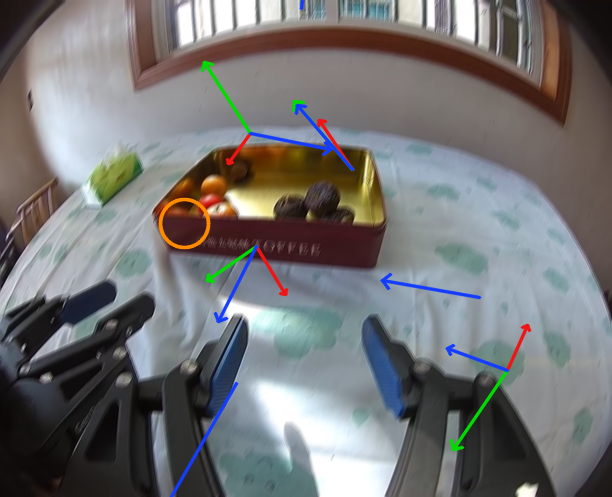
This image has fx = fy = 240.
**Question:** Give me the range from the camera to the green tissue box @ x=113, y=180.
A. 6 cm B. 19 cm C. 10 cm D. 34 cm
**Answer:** D

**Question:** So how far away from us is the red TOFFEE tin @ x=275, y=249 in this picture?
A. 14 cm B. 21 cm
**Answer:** B

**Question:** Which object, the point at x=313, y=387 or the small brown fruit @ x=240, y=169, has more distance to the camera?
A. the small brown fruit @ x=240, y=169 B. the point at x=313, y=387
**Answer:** A

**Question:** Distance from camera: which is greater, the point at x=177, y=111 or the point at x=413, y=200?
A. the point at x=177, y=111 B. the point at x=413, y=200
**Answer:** A

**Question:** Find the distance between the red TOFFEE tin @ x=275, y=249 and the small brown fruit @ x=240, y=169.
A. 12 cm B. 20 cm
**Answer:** B

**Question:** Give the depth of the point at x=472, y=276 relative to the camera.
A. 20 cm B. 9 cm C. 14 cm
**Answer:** A

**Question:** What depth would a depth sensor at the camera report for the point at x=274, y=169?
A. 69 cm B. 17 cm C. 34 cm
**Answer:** C

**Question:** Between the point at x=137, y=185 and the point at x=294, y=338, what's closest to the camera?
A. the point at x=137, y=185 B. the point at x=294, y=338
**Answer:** B

